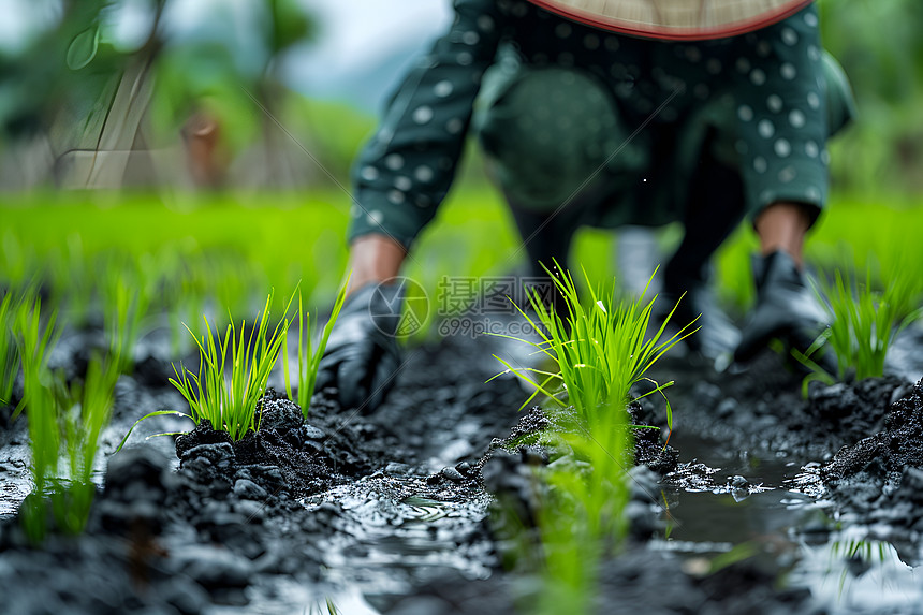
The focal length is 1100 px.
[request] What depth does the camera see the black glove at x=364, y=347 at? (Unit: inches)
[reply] It's roughly 47.2 in from the lens.
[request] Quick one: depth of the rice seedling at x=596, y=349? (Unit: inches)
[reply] Its depth is about 39.8 in.
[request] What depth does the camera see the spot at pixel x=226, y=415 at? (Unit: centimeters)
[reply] Its depth is about 102.4 cm.
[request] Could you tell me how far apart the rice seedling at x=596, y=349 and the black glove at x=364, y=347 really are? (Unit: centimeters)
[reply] Somewhere around 29.8 cm.
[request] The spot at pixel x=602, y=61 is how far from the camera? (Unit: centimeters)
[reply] Maybe 145.8 cm.
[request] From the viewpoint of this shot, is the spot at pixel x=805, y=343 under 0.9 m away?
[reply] Nope
